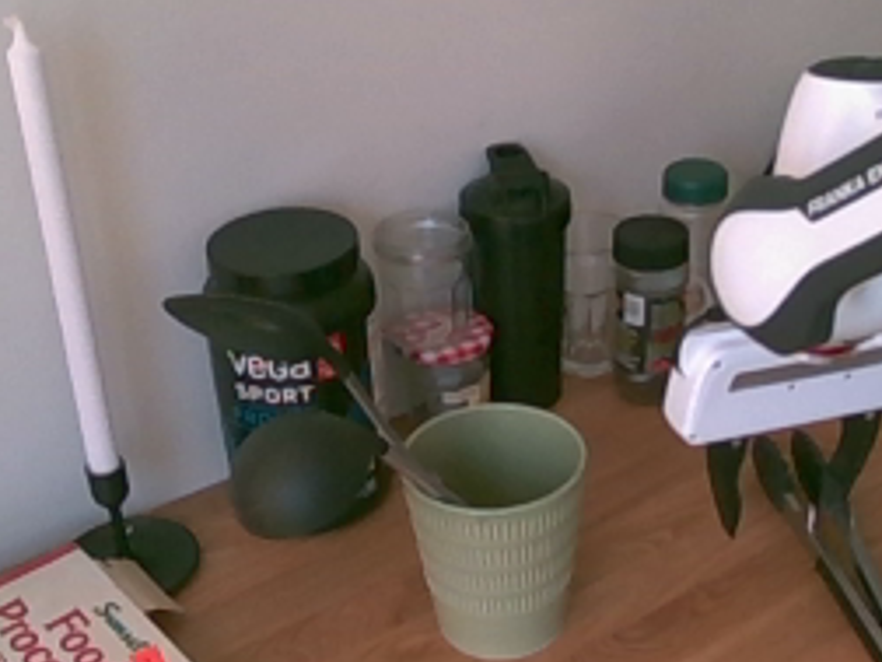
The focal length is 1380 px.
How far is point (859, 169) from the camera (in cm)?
67.1
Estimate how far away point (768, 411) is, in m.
0.929
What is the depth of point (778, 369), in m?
0.916
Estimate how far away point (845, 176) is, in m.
0.680
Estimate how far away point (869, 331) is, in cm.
76.5
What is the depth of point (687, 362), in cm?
90.1
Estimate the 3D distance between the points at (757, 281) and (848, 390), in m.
0.235
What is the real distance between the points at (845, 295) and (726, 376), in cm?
18.8
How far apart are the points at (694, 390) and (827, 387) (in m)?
0.102
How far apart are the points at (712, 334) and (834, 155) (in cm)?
14.4
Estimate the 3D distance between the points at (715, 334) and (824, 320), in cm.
16.4
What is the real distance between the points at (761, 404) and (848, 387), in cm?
6.7
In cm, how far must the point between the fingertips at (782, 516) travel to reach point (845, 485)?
5.1
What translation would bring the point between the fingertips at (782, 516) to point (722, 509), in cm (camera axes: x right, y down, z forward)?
-4.7, -0.8, -2.4
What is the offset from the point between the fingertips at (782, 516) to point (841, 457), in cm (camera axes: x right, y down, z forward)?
4.0, -4.5, -1.5
